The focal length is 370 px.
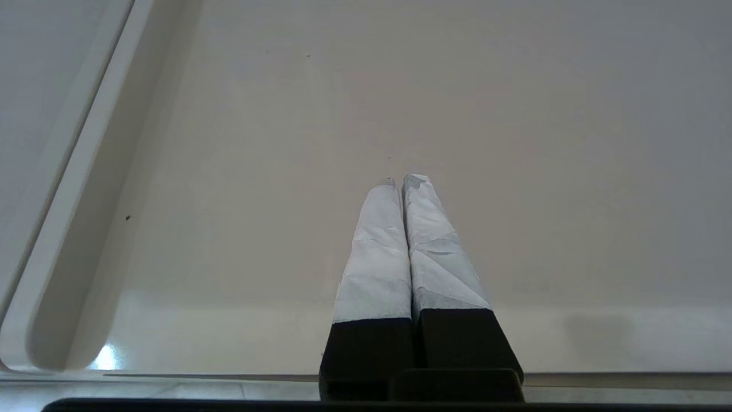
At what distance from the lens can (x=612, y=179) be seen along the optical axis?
0.224 metres

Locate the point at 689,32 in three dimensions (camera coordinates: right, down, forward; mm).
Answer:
(243, -134, 277)

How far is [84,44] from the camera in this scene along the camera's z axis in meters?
0.303

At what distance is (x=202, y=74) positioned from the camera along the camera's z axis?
0.929ft

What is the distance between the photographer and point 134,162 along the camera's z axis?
251 millimetres

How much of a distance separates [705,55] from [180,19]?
40.4cm

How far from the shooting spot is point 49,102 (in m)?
0.274

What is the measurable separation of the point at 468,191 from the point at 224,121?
0.572 ft

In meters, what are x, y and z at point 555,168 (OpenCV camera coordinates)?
(0.117, -0.026, 0.229)

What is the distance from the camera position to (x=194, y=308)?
0.203 metres

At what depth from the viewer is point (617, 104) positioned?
9.80 inches

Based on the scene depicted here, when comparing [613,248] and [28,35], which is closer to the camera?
[613,248]

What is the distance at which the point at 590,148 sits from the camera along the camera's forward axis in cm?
23.4

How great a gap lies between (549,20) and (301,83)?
0.651 ft

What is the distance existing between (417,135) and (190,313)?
172 mm

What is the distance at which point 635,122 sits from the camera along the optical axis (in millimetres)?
242

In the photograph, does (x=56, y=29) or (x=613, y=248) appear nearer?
(x=613, y=248)

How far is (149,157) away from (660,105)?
0.347 meters

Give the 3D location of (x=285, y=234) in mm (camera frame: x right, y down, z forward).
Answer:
(-48, 14, 220)

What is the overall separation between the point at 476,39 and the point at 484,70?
0.032m
